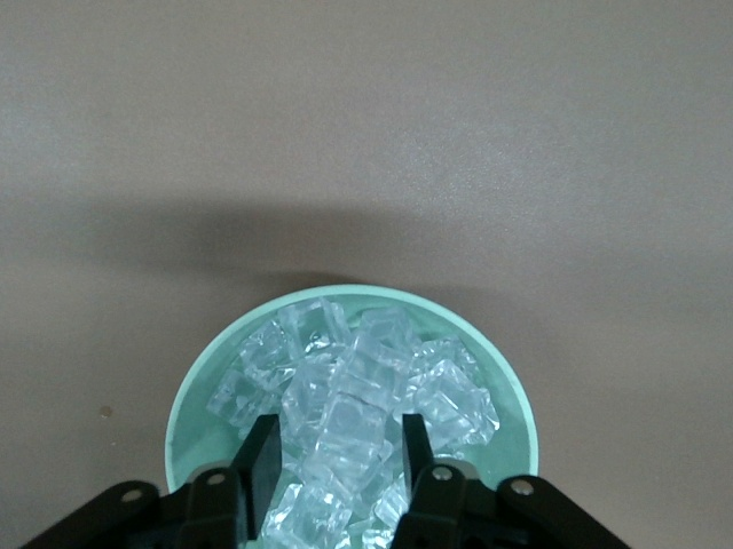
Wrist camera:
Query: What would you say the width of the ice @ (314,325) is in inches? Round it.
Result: 1 inch
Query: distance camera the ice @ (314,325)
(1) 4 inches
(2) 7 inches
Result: 2
